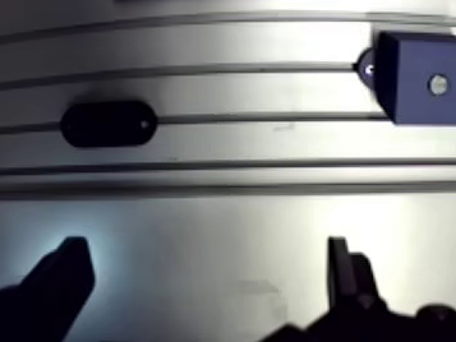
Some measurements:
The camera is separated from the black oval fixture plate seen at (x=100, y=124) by 46.2cm.
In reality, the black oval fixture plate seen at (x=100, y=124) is 4.4cm wide.
